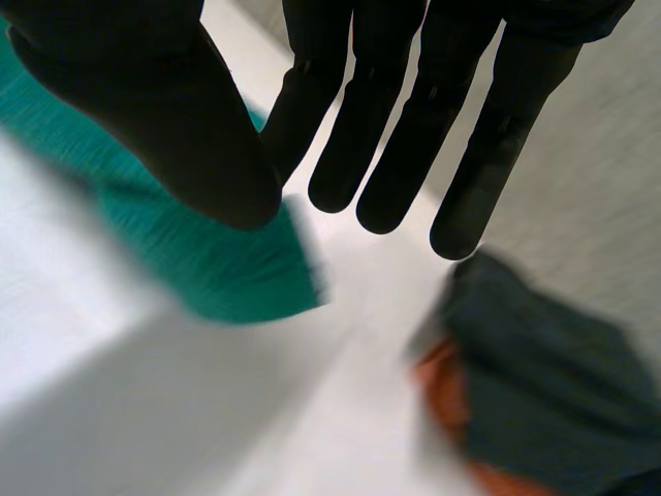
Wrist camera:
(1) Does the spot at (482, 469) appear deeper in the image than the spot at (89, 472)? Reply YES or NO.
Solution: YES
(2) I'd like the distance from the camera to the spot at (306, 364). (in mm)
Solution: Around 263 millimeters.
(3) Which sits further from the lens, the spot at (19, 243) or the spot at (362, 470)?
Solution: The spot at (362, 470), it's more distant.
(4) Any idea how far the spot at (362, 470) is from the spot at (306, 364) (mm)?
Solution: 70 millimeters or so.
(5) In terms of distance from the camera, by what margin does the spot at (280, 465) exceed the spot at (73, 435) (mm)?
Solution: 44 millimeters farther.
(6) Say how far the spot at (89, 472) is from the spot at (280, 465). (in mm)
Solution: They're about 89 millimeters apart.
